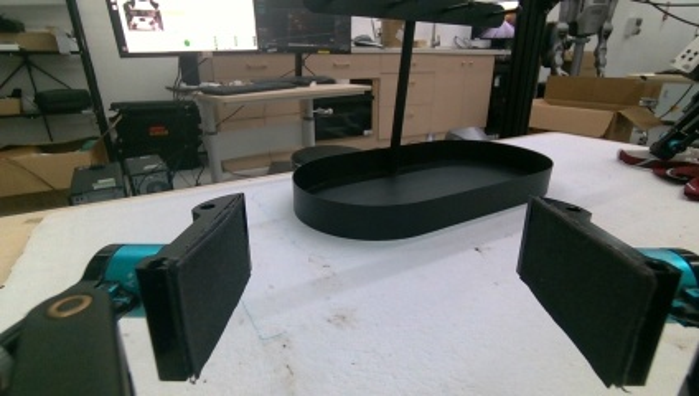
nearest to cam (the surface at (320, 43)|the surface at (89, 109)):
The surface at (320, 43).
nearest to cam (the surface at (290, 131)|the surface at (652, 213)):
The surface at (652, 213).
nearest to cam (the surface at (276, 48)|the surface at (60, 20)):
The surface at (276, 48).
